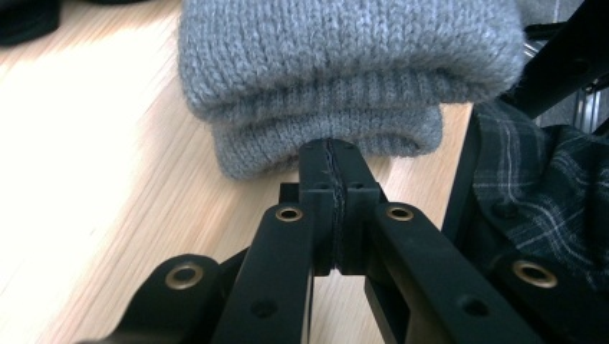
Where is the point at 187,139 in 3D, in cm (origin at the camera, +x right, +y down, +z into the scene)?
(-4.5, -1.3, 12.1)

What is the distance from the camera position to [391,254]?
6.6cm

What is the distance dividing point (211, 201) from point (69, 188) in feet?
0.158

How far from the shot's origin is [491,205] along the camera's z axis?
0.218 metres

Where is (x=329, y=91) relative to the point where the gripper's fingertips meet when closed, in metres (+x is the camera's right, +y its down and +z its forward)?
(-0.002, -0.028, -0.012)

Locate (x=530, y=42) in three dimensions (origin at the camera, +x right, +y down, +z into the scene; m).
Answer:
(0.857, -0.494, 1.172)

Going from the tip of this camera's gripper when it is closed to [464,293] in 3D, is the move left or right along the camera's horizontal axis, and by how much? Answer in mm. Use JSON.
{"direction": "right", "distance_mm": 17}

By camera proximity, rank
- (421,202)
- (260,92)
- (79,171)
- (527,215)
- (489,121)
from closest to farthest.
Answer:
(260,92) < (79,171) < (421,202) < (527,215) < (489,121)

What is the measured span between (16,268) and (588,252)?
11.60 inches

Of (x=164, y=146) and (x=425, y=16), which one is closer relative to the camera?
(x=425, y=16)

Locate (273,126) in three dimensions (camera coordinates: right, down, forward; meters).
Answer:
(-0.010, -0.014, 0.098)

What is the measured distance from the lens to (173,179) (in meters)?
0.116

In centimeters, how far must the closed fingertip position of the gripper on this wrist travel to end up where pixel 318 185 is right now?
2.9

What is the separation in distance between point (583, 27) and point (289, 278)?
0.409m

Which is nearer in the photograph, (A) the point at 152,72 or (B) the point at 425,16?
(B) the point at 425,16

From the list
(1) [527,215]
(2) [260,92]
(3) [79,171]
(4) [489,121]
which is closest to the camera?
(2) [260,92]

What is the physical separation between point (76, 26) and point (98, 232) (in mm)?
82

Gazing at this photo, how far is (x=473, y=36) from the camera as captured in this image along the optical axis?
0.086 metres

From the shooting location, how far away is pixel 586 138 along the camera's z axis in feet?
0.831

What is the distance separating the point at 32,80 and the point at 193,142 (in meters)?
0.061

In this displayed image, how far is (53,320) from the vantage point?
0.322ft

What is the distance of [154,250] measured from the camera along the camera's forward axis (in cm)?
10.9

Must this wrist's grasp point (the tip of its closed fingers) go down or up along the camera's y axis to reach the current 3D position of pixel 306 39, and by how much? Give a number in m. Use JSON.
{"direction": "up", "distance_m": 0.039}

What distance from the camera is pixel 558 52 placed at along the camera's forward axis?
339 mm

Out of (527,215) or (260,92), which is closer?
(260,92)

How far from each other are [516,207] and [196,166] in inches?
8.32

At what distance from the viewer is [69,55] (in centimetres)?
11.8
